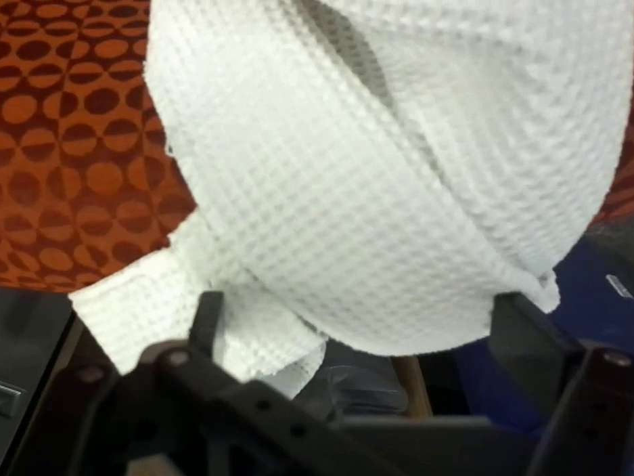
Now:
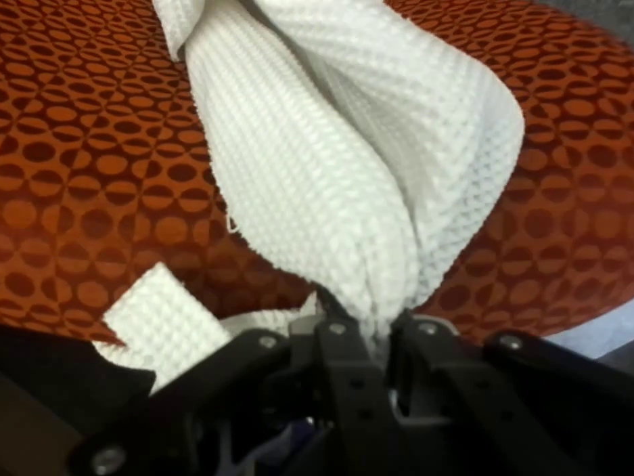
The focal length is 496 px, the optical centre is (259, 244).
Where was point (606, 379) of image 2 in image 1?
on the gripper
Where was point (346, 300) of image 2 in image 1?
moved
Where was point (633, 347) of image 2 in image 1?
out of view
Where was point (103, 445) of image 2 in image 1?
on the gripper
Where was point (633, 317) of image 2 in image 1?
out of view
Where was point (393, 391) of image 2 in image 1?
on the gripper
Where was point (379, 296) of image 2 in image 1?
moved
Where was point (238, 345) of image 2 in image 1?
on the gripper
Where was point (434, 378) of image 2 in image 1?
on the gripper
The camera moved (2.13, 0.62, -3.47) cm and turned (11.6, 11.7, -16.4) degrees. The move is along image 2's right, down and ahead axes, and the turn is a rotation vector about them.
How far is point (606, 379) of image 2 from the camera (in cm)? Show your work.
Match in image 1: it moves with the camera, so can't triangulate
Depth ≈ 10.4 cm
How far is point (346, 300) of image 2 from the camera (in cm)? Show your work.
Match in image 1: it moved, so can't triangulate
Depth ≈ 14.3 cm
